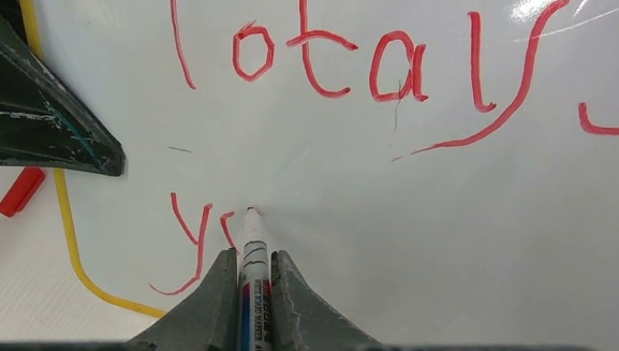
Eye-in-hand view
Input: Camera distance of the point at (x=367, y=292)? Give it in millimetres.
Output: Approximately 216 mm.
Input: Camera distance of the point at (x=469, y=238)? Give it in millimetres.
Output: The depth is 193 mm.
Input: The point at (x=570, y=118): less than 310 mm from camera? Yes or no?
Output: yes
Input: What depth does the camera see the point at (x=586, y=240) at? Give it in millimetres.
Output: 183 mm from the camera.
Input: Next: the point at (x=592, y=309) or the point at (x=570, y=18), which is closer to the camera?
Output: The point at (x=570, y=18) is in front.
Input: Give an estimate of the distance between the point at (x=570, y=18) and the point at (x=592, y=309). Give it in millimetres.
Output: Close to 115 mm.
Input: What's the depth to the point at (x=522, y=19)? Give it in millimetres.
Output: 157 mm, roughly.
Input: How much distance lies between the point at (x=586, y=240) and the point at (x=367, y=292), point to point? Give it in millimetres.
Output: They're about 88 mm apart.
